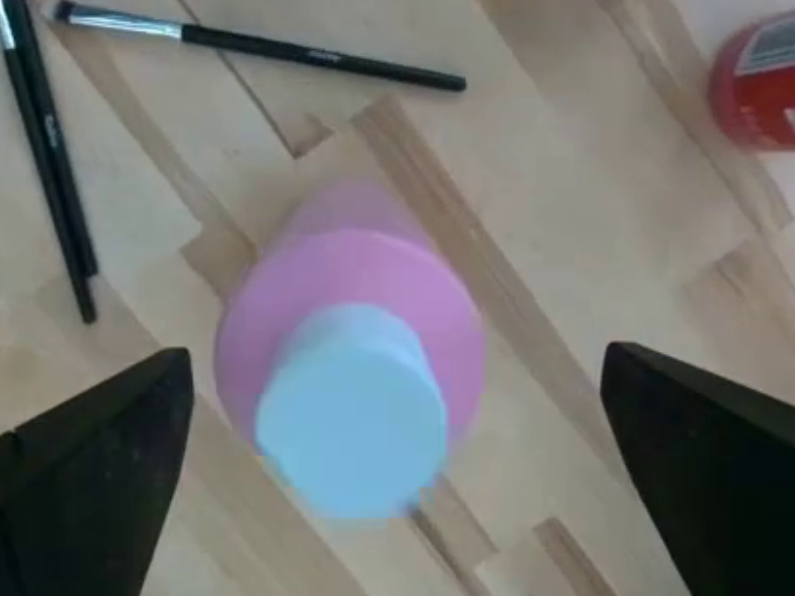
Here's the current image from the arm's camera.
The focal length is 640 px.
the thin black paintbrush seen at (80,14) sideways distance from gripper = Left by 11 cm.
the thin black paintbrush seen at (80,14) depth along approach from the gripper tips = 15 cm.
